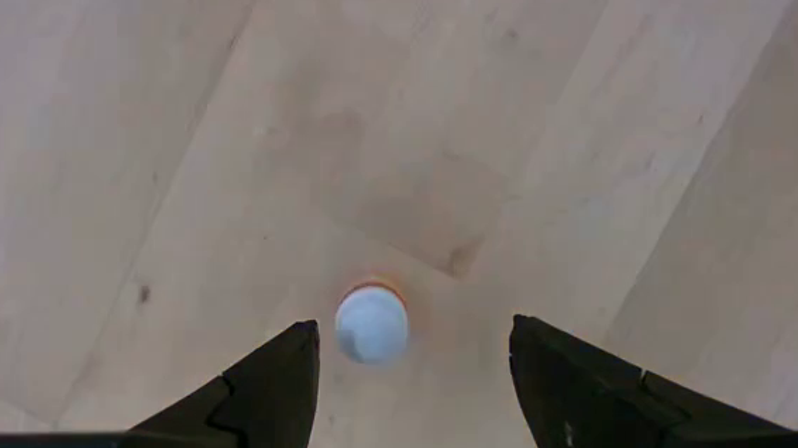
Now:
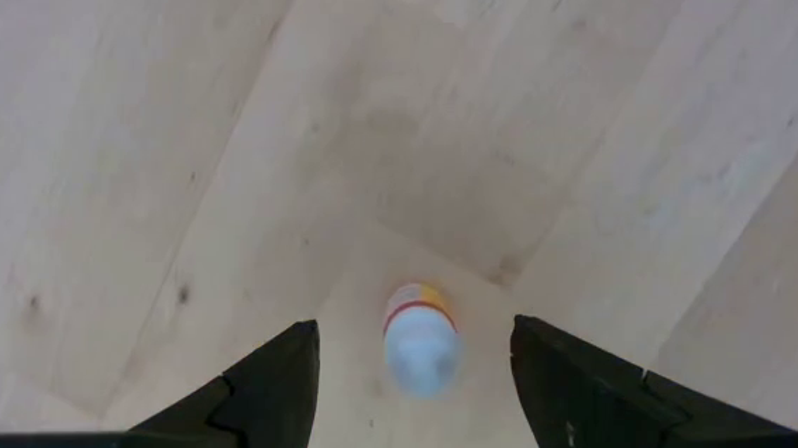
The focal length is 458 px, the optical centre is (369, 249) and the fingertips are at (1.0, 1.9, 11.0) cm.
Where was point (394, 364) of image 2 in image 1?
[349, 356]
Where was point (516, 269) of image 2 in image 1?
[467, 260]
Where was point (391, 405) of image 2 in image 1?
[351, 401]
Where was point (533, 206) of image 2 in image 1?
[479, 200]
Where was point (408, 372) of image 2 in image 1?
[363, 364]
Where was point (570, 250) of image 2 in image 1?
[516, 239]
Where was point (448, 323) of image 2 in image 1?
[403, 314]
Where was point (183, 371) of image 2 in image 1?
[143, 371]
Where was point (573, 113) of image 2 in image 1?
[509, 115]
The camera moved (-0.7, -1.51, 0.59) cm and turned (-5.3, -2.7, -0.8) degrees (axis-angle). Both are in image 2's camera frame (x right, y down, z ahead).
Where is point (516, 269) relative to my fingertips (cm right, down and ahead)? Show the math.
Match in image 1: (467, 260)
Lens distortion: small
Corrected for the turn = (467, 260) rotated by (5.3, 2.7, 0.8) degrees = (490, 219)
Parallax in y = 219 - 269 = -50 px
Pixels from centre = 219 - 249 = -30 px
Depth = (focal length * move down - pixels from centre * move ahead) / parallax = (458 * (-1.51) - (-30) * 0.59) / (-50) = (-691.58 - (-17.7)) / (-50) = -673.88 / (-50) = 13.5 cm
Right of the camera = (x - centre x) * depth / focal length = (516 - 369) * 13.5 / 458 = 4.3 cm
Down from the camera = (y - centre y) * depth / focal length = (269 - 249) * 13.5 / 458 = 0.6 cm
From the fingertips = (right, down, depth) - fingertips = (4.3, 0.6, 13.5) - (1.0, 1.9, 11.0) = (3.3, -1.3, 2.5) cm
Between the fingers? no
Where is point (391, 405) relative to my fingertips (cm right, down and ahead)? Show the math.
Match in image 1: (351, 401)
Lens distortion: small
Corrected for the turn = (351, 401) rotated by (5.3, 2.7, 0.8) degrees = (371, 355)
Parallax in y = 355 - 405 = -50 px
Pixels from centre = 355 - 249 = 106 px
Depth = (focal length * move down - pixels from centre * move ahead) / parallax = (458 * (-1.51) - 106 * 0.59) / (-50) = (-691.58 - 62.54) / (-50) = -754.12 / (-50) = 15.1 cm
Right of the camera = (x - centre x) * depth / focal length = (391 - 369) * 15.1 / 458 = 0.7 cm
Down from the camera = (y - centre y) * depth / focal length = (405 - 249) * 15.1 / 458 = 5.1 cm
From the fingertips = (right, down, depth) - fingertips = (0.7, 5.1, 15.1) - (1.0, 1.9, 11.0) = (-0.3, 3.2, 4.1) cm
Between the fingers? no
